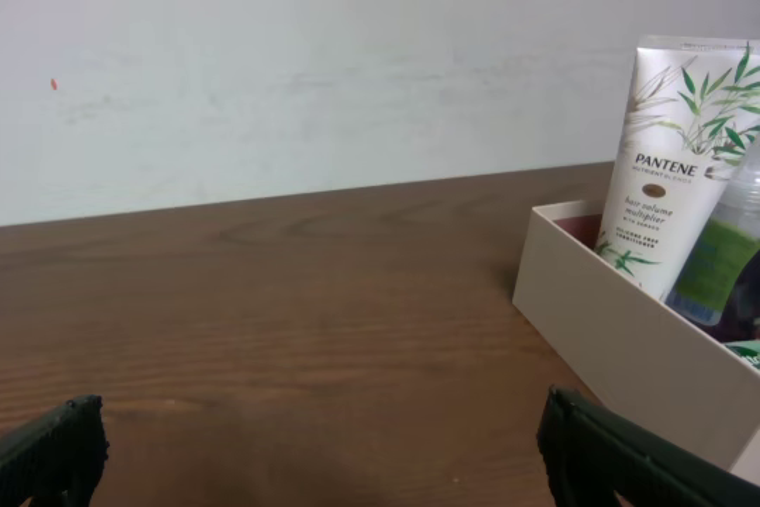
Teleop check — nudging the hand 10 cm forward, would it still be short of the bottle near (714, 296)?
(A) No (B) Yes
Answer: B
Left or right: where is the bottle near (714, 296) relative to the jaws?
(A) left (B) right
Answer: B
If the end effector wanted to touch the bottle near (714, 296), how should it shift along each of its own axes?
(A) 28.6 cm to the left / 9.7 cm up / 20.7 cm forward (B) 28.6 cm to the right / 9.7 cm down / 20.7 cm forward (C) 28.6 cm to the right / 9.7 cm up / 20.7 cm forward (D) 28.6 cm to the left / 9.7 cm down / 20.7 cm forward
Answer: B
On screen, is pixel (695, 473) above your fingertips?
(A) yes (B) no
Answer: B
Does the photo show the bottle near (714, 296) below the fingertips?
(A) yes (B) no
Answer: B
